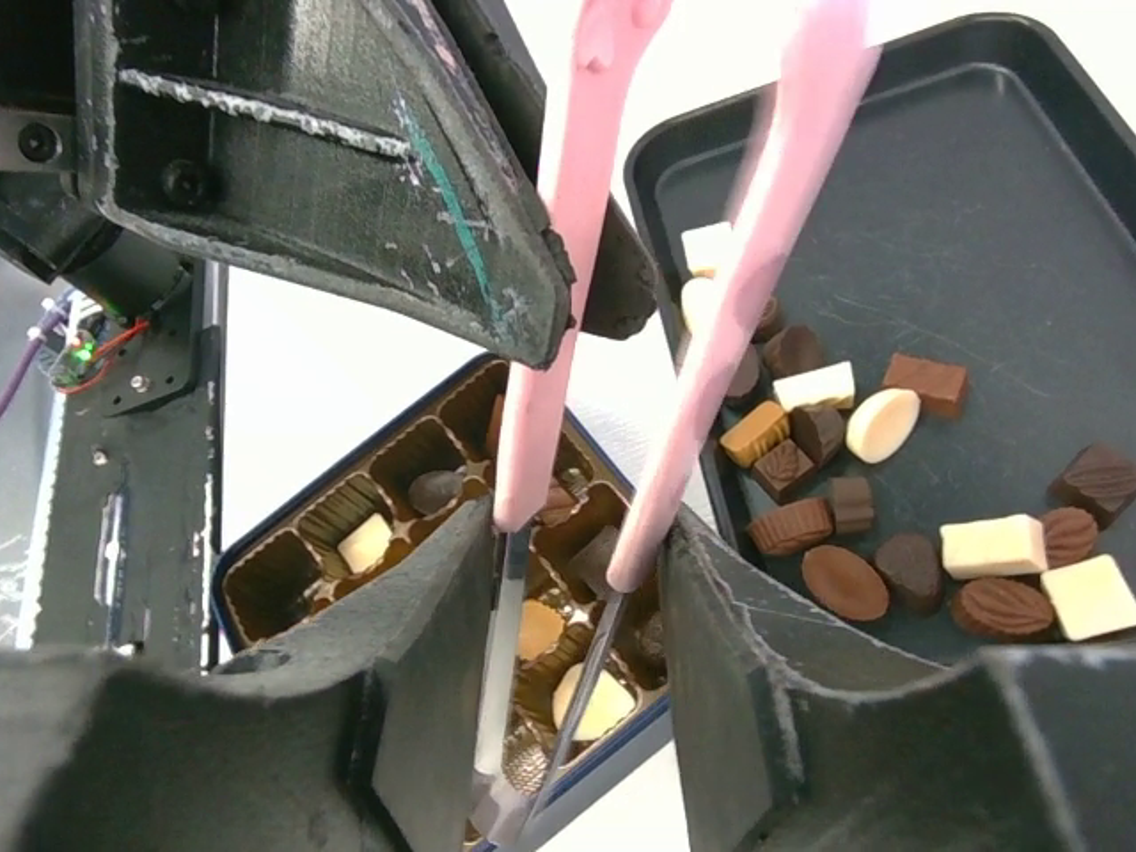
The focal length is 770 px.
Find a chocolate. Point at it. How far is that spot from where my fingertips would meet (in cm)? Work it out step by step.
Where the fingertips would meet: at (573, 515), depth ≈ 15.0 cm
Chocolate: at (1101, 483), depth ≈ 30.7 cm
Forward = object depth - fingertip depth = 30.7 - 15.0 = 15.7 cm
Right of the fingertips ≈ 21.1 cm
Down from the fingertips ≈ 0.5 cm
Total distance = √(forward² + right² + down²) = √(15.7² + 21.1² + 0.5²) = 26.3 cm
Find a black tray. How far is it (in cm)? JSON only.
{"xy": [1007, 252], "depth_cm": 38.1}
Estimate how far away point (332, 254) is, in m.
0.12
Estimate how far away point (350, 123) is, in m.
0.11
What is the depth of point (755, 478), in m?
0.36
